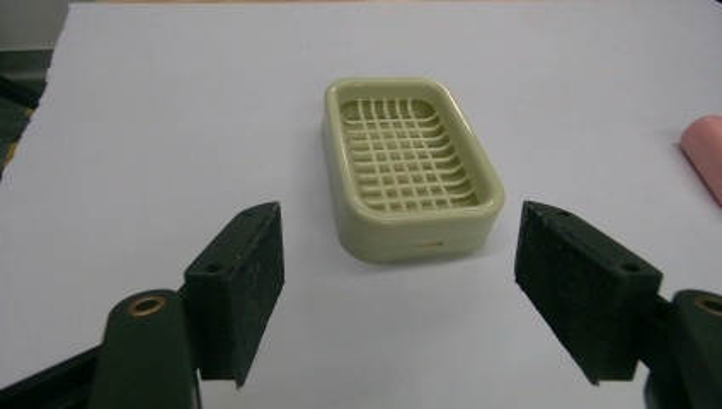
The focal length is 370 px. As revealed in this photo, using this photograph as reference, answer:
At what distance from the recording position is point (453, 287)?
192 mm

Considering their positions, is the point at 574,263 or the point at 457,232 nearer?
the point at 574,263

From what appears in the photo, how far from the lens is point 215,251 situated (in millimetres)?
76

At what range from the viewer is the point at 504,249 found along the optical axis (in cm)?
21.0

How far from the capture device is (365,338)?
0.171 meters

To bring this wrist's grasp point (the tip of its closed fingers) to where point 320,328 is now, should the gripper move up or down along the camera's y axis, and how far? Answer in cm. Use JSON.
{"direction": "down", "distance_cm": 5.0}

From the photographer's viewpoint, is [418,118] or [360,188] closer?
[360,188]

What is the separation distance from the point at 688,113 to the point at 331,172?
328 mm

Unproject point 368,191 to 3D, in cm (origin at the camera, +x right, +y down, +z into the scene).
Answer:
(0.4, -0.7, 20.6)

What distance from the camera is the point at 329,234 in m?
0.205

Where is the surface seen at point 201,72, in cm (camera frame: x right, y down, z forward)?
(-12.6, -10.4, 29.0)

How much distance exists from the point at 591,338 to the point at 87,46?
38.4 centimetres

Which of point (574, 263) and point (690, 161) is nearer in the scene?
point (574, 263)

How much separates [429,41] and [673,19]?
0.347 metres

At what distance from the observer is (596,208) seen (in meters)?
0.237

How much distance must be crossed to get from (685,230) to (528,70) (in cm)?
18.7

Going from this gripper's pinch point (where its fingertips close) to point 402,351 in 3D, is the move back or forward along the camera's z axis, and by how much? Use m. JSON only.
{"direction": "forward", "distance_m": 0.055}

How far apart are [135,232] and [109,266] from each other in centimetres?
2.1

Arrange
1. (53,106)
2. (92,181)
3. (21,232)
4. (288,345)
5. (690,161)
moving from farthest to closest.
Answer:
(690,161) → (53,106) → (92,181) → (21,232) → (288,345)

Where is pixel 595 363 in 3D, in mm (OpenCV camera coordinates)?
(46, 31, 73)

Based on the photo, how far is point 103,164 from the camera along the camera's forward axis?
8.70 inches

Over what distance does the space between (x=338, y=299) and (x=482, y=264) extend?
0.268 feet

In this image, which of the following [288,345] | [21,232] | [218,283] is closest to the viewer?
[218,283]

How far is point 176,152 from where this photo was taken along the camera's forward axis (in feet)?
0.763

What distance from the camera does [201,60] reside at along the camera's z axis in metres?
0.301

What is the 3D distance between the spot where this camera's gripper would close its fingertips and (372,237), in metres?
0.070

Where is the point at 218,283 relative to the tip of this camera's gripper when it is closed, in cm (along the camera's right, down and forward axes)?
(-3.5, 0.7, -4.7)
